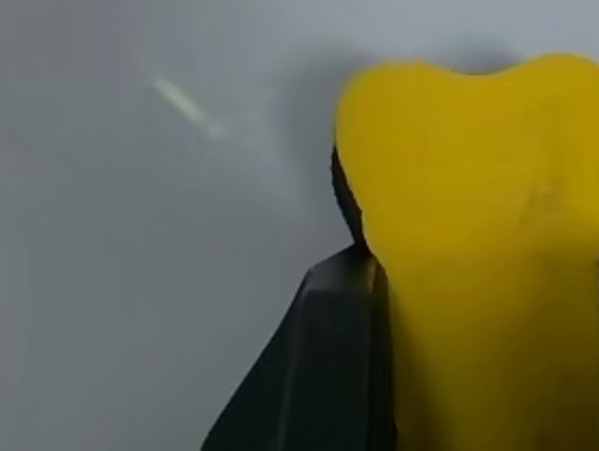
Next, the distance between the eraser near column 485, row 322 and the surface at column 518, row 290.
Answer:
0.5 cm
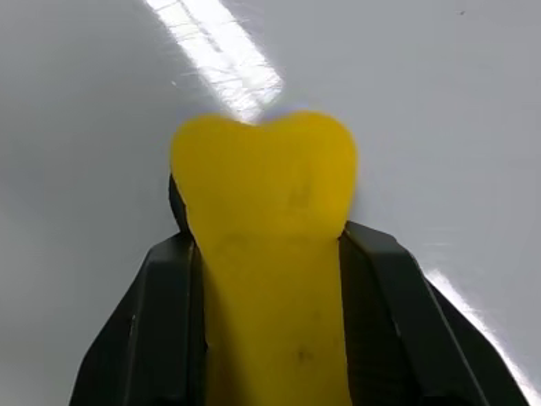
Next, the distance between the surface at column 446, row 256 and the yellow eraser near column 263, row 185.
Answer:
5.2 cm
